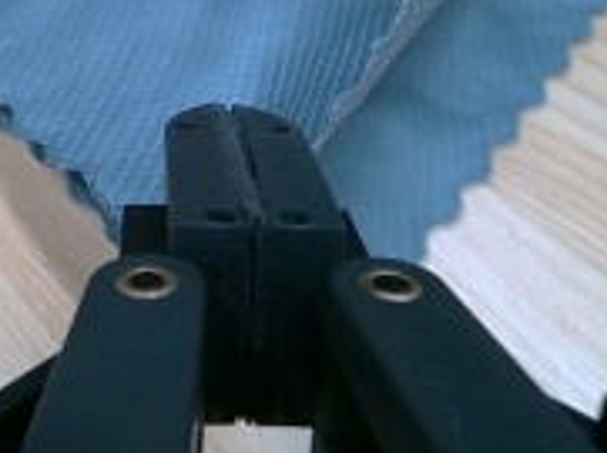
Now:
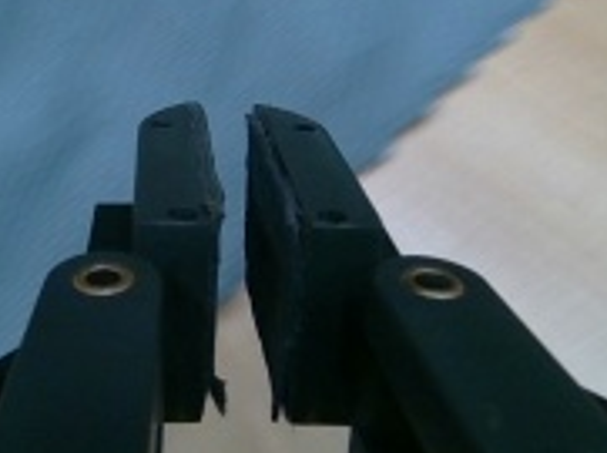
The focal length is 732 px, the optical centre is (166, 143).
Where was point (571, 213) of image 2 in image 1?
out of view
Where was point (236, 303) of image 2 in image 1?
hidden
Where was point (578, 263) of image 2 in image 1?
out of view
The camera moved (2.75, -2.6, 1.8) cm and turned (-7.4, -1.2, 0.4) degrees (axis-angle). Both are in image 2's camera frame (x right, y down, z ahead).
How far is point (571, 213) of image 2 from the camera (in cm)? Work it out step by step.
Same point in image 1: out of view, so can't triangulate
Depth ≈ 13.4 cm
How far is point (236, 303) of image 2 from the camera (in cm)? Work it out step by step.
Same point in image 1: hidden, so can't triangulate
Depth ≈ 12.2 cm
